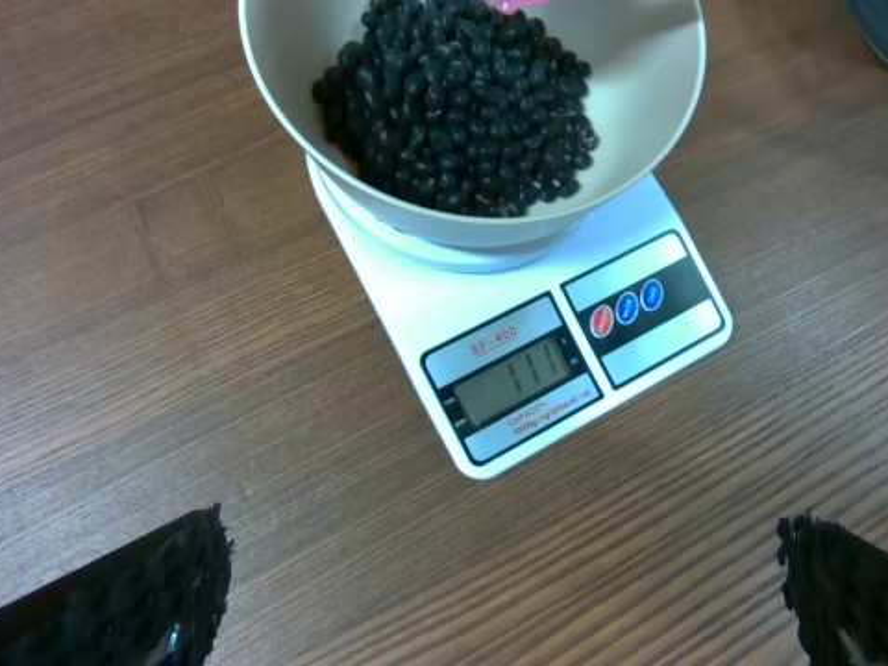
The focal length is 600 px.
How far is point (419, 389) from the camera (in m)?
0.262
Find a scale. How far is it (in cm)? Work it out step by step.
Location: (542, 326)
Opposite edges: (385, 326), (656, 181)
Size in pixels = sqrt((656 - 385)^2 + (326 - 181)^2) = 307 px
True size ≈ 15.0 cm
Distance from the camera = focal length * true size / size in pixels = 600 * 15.0 / 307 = 29.3 cm
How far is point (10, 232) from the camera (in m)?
0.272
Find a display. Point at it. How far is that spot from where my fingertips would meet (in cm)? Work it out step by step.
Where the fingertips would meet: at (517, 547), depth ≈ 9.5 cm
Display: at (533, 369), depth ≈ 27.4 cm
Ahead = object depth - fingertip depth = 27.4 - 9.5 = 17.9 cm
Right of the fingertips ≈ 0.6 cm
Down from the fingertips ≈ -1.8 cm
Straight-line distance = sqrt(ahead^2 + right^2 + down^2) = sqrt(17.9^2 + 0.6^2 + (-1.8)^2) = 18.0 cm
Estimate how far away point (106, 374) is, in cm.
26.4
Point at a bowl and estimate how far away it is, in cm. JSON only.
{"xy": [637, 37], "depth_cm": 26.3}
